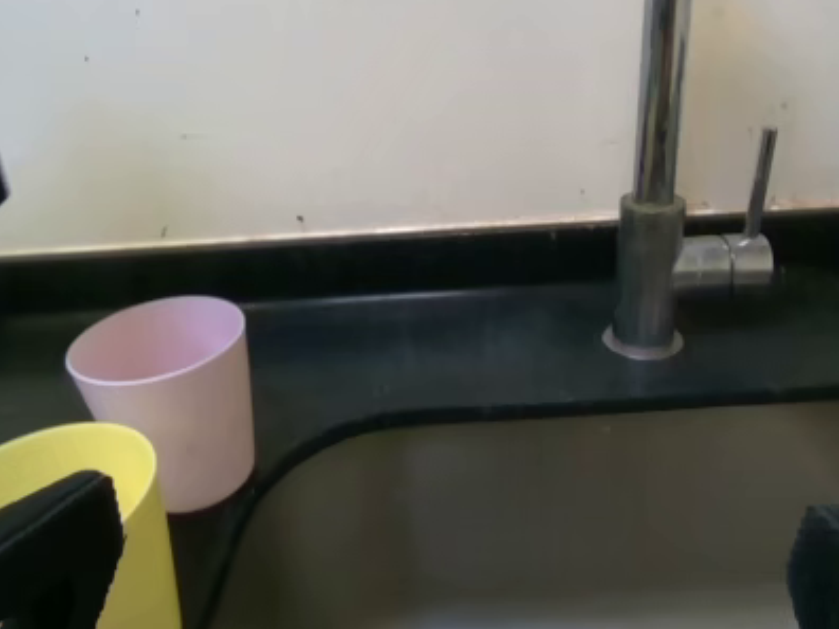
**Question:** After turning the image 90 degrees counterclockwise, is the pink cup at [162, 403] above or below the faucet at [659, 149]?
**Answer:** below

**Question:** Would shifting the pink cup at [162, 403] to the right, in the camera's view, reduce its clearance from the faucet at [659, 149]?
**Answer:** yes

